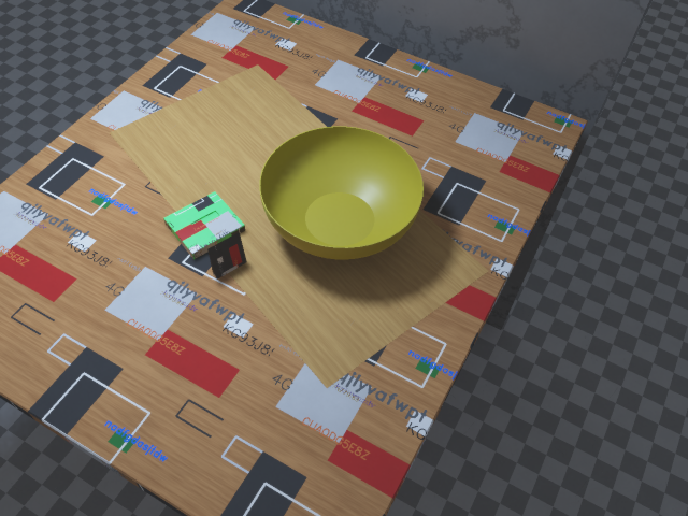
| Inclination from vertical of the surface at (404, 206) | 44° |
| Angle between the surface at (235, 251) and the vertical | 10° |
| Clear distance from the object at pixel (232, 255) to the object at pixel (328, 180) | 4.7 cm |
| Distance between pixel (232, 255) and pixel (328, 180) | 21.9 cm |
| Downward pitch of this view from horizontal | 54° |
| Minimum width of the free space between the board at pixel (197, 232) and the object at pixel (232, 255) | 4.1 cm |
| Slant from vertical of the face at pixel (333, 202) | 90° |
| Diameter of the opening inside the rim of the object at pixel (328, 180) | 24.3 cm |
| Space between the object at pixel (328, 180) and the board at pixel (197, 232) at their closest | 5.0 cm |
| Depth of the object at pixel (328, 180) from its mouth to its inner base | 8.4 cm |
